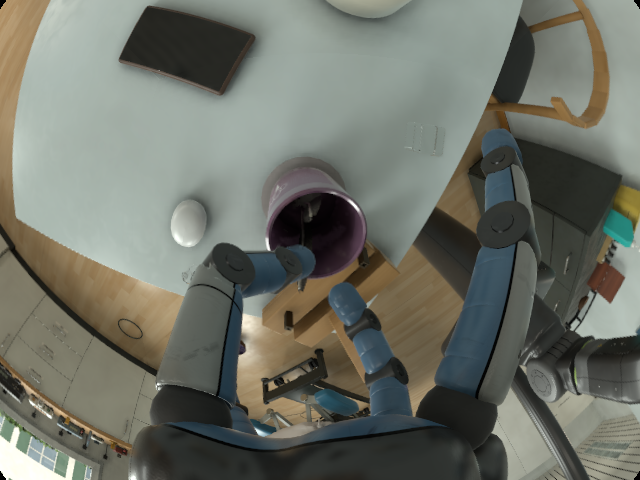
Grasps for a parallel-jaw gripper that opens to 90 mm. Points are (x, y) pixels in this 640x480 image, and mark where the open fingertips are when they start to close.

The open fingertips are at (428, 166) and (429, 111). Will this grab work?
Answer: Yes

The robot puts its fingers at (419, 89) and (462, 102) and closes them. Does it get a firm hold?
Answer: No

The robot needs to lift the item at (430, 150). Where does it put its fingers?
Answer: [[413, 110], [418, 164]]

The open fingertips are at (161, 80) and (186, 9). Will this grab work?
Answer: Yes

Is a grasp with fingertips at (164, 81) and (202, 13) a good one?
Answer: Yes

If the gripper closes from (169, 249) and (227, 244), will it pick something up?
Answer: No

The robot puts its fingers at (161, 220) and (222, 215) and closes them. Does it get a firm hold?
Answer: Yes

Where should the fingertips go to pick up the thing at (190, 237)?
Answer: [[168, 213], [214, 227]]

